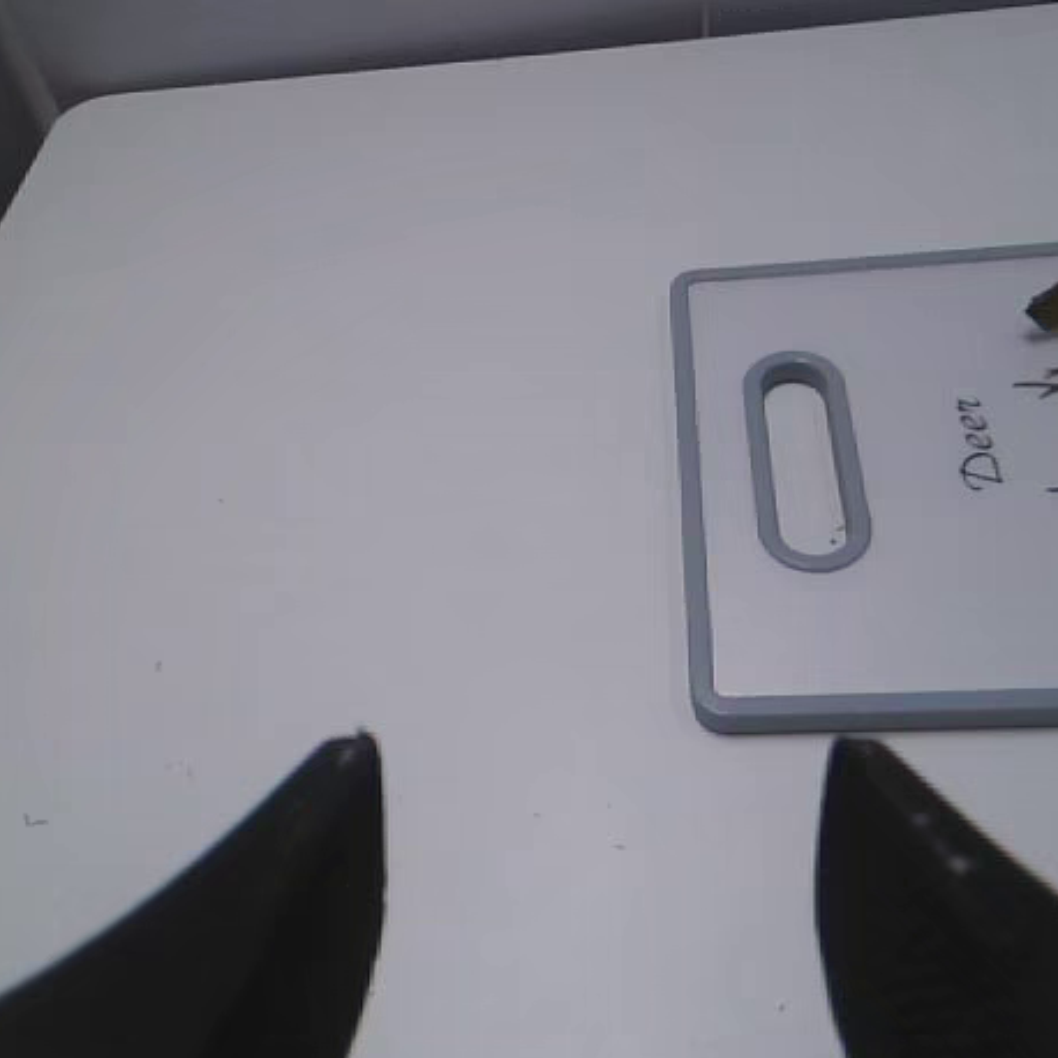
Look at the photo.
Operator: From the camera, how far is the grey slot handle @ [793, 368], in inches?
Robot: 18.3 in
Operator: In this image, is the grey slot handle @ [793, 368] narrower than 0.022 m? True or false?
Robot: false
